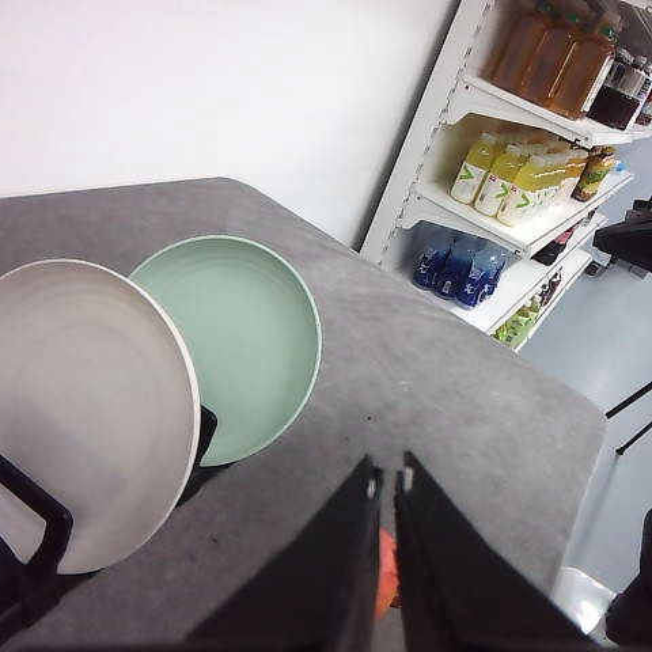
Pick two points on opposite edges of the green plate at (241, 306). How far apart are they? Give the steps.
Physical size ≈ 19.3 cm
Opposite edges: (202, 236), (277, 434)
Apparent size = √((277 − 202)² + (434 − 236)²) = 212 px
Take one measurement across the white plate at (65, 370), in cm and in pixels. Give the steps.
Physical size ≈ 20.0 cm
Opposite edges: (5, 276), (163, 520)
Apparent size = √((163 − 5)² + (520 − 276)²) = 291 px
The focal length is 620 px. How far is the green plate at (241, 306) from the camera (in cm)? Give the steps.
Depth = focal length × physical size ÷ apparent size = 620 × 19.3 ÷ 212 = 56.4 cm
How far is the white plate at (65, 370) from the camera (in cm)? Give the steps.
Depth = focal length × physical size ÷ apparent size = 620 × 20.0 ÷ 291 = 42.6 cm
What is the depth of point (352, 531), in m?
0.091
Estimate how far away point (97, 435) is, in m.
0.429
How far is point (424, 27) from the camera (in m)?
1.475
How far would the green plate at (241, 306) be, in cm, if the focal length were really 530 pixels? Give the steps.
Depth = focal length × physical size ÷ apparent size = 530 × 19.3 ÷ 212 = 48.2 cm
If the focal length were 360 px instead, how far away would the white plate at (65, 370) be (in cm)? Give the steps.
Depth = focal length × physical size ÷ apparent size = 360 × 20.0 ÷ 291 = 24.7 cm
